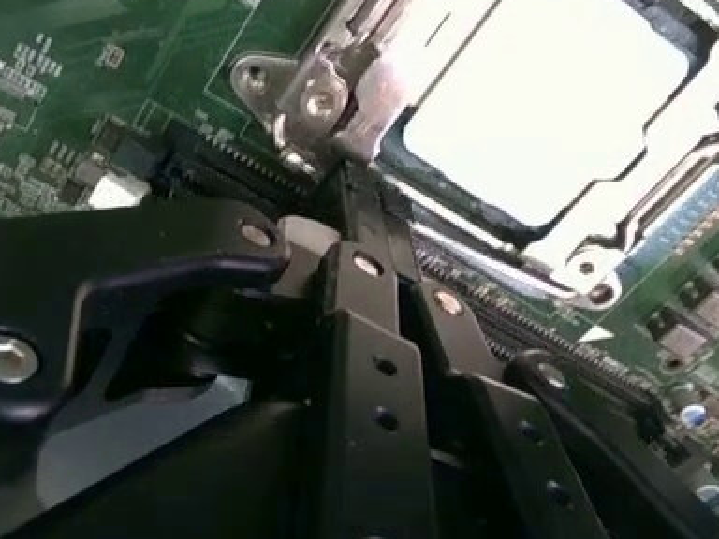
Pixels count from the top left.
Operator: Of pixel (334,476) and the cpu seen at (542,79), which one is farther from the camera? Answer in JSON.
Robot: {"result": "cpu seen at (542,79)"}
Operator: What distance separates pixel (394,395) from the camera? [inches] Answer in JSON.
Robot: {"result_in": 3.6}
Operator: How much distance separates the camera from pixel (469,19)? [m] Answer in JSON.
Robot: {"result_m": 0.135}
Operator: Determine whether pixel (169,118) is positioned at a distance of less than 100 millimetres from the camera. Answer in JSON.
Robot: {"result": false}
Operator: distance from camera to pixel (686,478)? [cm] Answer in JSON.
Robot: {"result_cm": 21.1}
